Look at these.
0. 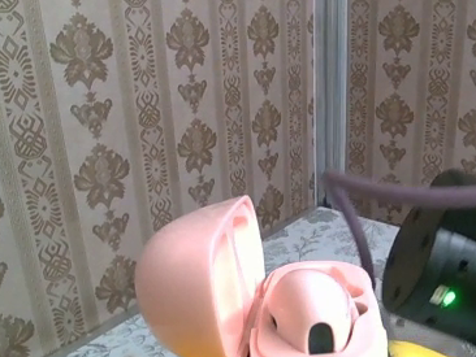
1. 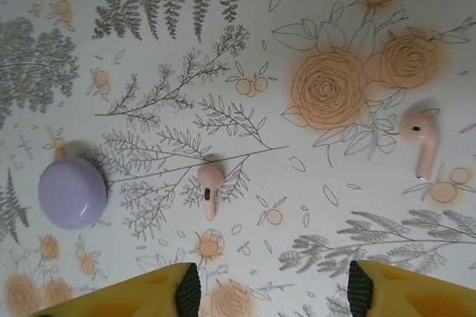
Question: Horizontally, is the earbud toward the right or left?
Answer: right

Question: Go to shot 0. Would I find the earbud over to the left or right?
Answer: right

